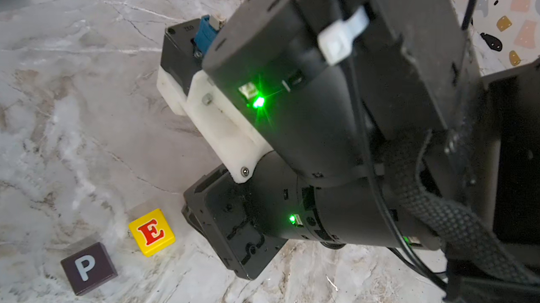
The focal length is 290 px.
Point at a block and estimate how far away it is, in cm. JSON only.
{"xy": [151, 231], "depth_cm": 24.4}
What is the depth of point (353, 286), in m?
0.302
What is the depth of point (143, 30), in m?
0.318
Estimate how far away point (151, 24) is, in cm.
32.4
